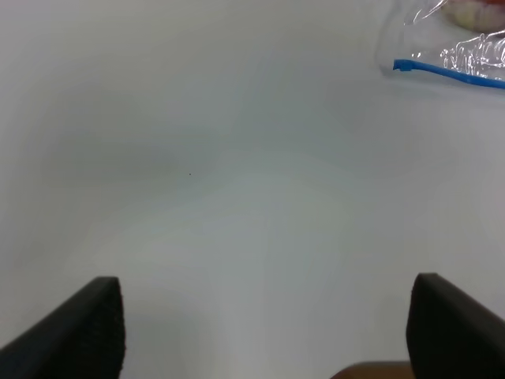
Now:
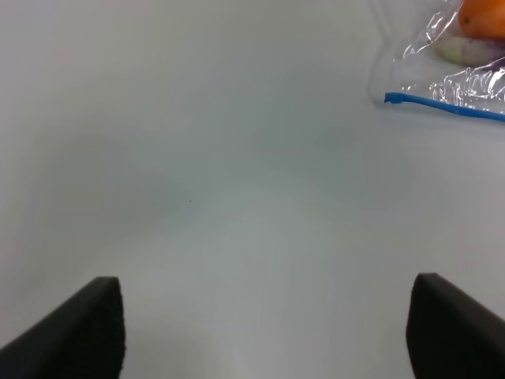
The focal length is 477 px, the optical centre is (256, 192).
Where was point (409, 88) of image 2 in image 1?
[419, 54]
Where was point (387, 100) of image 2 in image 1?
[395, 68]
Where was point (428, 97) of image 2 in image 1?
[438, 65]
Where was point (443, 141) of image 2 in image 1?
[453, 112]
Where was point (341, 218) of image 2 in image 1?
[344, 193]
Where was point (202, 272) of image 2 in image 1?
[201, 249]
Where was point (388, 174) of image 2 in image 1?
[394, 147]
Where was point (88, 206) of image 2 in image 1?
[83, 180]
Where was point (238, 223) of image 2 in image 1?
[238, 199]
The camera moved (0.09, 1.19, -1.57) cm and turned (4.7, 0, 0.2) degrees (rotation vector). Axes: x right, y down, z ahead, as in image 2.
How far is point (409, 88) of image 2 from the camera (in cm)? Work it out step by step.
Match in image 1: (419, 54)
Lens distortion: small
Without the rotation = (419, 54) rotated by (-4.7, 0, -0.2) degrees = (415, 95)
Shift in y = 95 − 88 = 7 px, too small to triangulate
Depth ≈ 50.6 cm
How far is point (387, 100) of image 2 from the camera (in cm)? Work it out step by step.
Match in image 1: (395, 68)
Lens distortion: small
Without the rotation = (395, 68) rotated by (-4.7, 0, -0.2) degrees = (392, 109)
Shift in y = 109 − 100 = 9 px, too small to triangulate
Depth ≈ 49.8 cm
